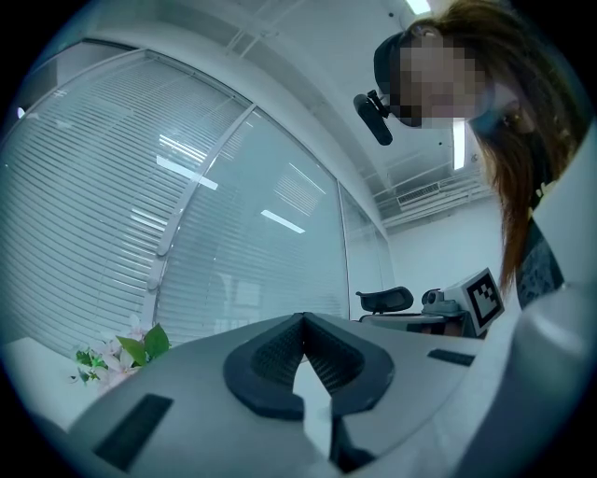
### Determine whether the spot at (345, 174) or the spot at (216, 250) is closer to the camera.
the spot at (216, 250)

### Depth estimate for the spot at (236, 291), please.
~46.2 centimetres

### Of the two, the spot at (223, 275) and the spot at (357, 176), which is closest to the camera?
the spot at (223, 275)

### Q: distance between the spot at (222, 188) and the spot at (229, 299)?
~43.3 centimetres

